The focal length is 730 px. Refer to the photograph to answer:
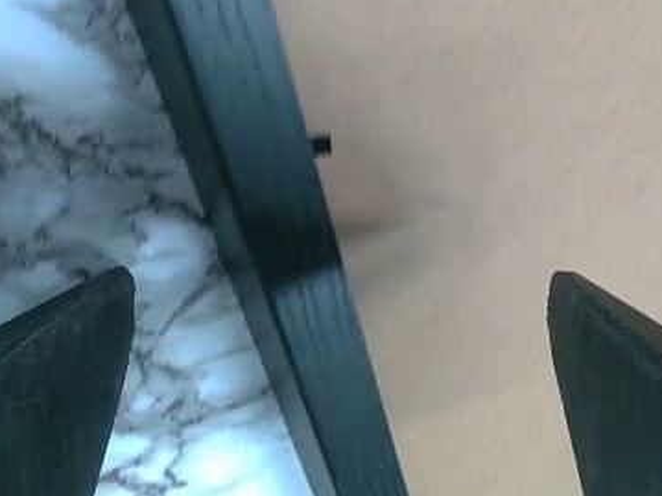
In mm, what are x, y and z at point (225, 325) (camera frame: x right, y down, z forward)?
(-25, 18, 174)

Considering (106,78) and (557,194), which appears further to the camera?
(557,194)

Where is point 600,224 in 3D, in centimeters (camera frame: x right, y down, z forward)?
(8.7, -0.8, 22.8)

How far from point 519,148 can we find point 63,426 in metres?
0.135

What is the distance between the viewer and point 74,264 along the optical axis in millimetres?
149

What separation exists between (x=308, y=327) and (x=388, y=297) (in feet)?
0.141

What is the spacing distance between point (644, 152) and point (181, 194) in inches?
5.97

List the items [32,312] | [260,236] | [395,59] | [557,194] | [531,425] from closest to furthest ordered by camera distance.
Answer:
1. [32,312]
2. [260,236]
3. [395,59]
4. [557,194]
5. [531,425]

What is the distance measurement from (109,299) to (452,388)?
12.1 cm

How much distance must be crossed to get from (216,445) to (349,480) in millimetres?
34

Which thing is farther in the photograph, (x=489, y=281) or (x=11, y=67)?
(x=489, y=281)

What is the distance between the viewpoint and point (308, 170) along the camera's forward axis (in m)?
0.142

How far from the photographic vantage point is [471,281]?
0.686 feet

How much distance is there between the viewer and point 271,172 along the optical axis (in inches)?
5.41

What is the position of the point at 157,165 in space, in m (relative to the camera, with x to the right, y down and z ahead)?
(-0.035, -0.017, 0.149)

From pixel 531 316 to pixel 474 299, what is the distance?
2.8cm

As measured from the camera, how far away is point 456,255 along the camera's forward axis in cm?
20.2

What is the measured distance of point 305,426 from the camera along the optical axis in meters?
0.174

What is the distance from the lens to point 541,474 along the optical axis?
0.882 feet

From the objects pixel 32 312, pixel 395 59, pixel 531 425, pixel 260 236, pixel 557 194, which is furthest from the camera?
pixel 531 425

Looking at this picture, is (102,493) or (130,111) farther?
(102,493)

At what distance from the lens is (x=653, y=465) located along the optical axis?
0.302 feet

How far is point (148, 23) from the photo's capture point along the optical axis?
127mm
